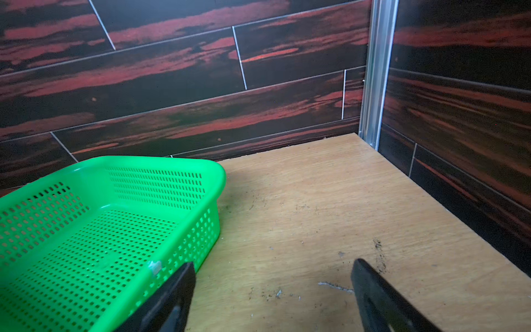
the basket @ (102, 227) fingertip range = 40.1cm.
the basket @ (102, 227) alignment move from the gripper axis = 31.1cm to the left; 16.2cm down.
